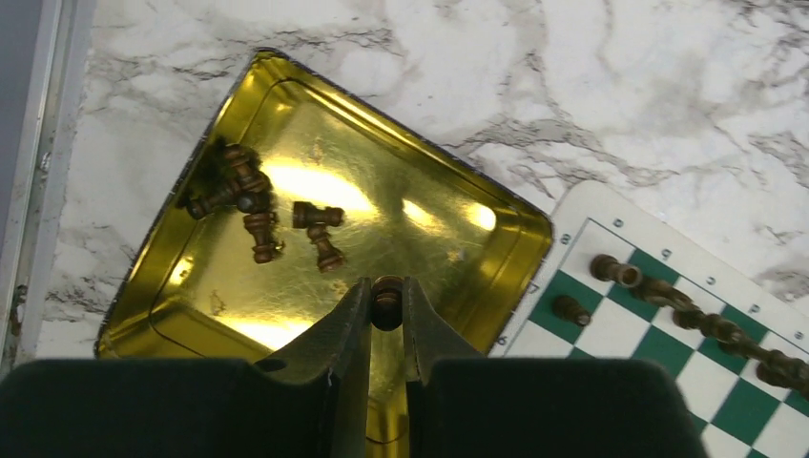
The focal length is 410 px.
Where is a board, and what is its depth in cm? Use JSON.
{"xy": [748, 414], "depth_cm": 27.6}
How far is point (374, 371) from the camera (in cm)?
25.3
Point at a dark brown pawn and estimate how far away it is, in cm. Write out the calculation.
Pixel: (307, 215)
Edge pixels: (293, 215), (343, 215)
Size in the image = 343 - 293 = 50 px
True size ~ 2.8 cm
Distance from the camera = focal length * true size / size in the image = 410 * 2.8 / 50 = 23.0 cm
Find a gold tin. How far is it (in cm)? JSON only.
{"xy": [439, 228], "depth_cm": 24.8}
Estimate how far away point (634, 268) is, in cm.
22.9
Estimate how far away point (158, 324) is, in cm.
23.4
